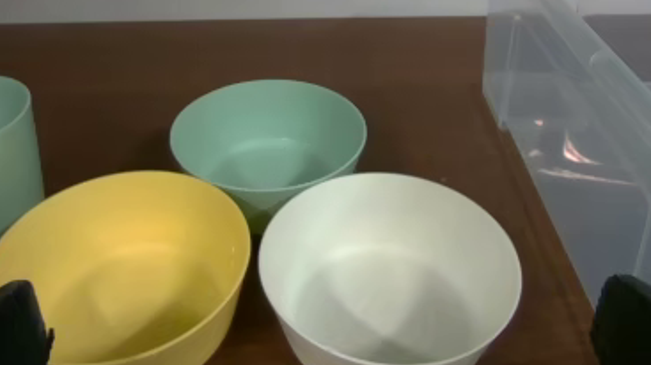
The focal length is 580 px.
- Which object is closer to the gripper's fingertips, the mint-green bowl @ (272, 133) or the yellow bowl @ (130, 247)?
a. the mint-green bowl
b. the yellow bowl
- b
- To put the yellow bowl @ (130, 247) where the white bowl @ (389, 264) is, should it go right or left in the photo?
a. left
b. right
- b
